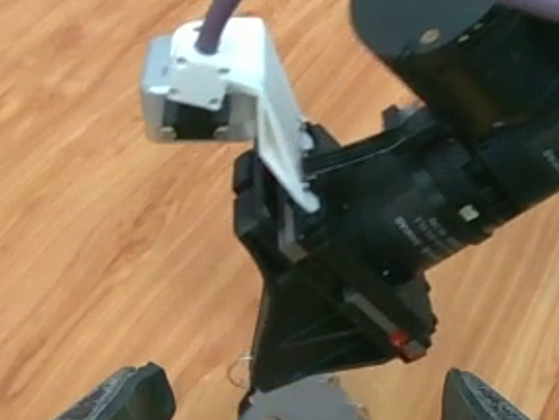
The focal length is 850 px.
### What's the depth to pixel (114,16)?
(a) 2.362 metres
(b) 1.363 metres
(c) 0.454 metres
(d) 0.787 metres
(d) 0.787 metres

### How much more distant from the viewpoint is pixel (181,228) than pixel (297,332)?
(a) 0.488 metres
(b) 0.230 metres
(b) 0.230 metres

### Pixel (254,411) closer than pixel (136,83)?
(a) No
(b) Yes
(b) Yes

### I'm checking: pixel (518,289) further than 1 metre from the camera?
(a) No
(b) Yes
(a) No

### Is pixel (403,411) nearer than 0.2 metres to the camera or not?
(a) Yes
(b) No
(b) No

### I need the actual distance from pixel (518,289) to pixel (181,228), not the on-screen one.
(a) 0.351 metres
(b) 0.159 metres
(c) 0.106 metres
(d) 0.236 metres
(d) 0.236 metres

### What's the spatial distance between pixel (136,83) and pixel (114,16)?
(a) 0.101 metres
(b) 0.053 metres
(a) 0.101 metres

